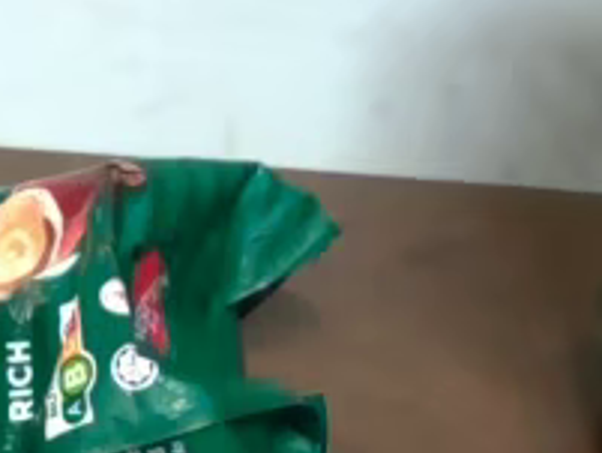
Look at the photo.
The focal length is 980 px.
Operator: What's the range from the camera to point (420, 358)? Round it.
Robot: 45 cm or so.
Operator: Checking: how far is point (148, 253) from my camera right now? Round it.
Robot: Its depth is about 33 cm.
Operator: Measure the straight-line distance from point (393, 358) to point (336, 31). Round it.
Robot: About 22 cm apart.
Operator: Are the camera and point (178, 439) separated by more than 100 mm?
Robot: yes
